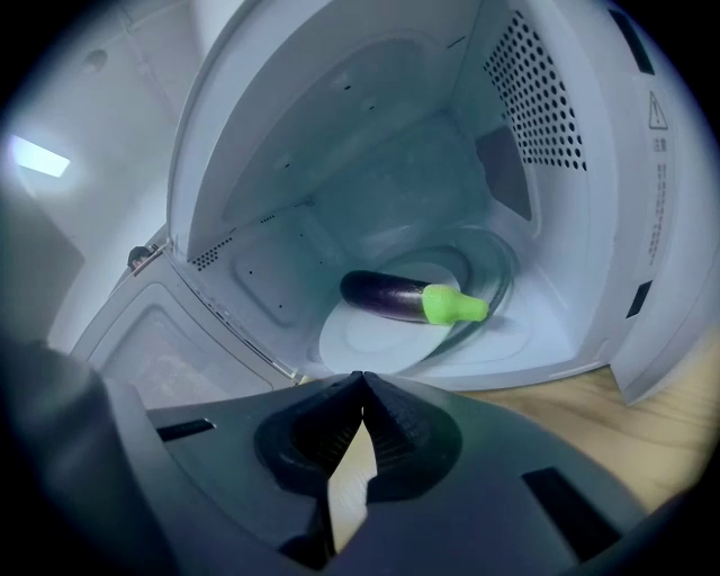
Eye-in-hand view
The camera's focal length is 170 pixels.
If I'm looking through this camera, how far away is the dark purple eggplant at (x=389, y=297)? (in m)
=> Around 0.140 m.
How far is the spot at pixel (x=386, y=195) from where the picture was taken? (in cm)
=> Around 27.7 cm.
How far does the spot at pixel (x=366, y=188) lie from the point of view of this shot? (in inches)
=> Around 10.9 in.
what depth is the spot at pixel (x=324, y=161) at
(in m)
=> Around 0.215 m.
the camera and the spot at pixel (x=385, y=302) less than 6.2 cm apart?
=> No.
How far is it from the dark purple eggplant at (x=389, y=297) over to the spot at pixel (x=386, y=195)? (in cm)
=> Around 21.9 cm.
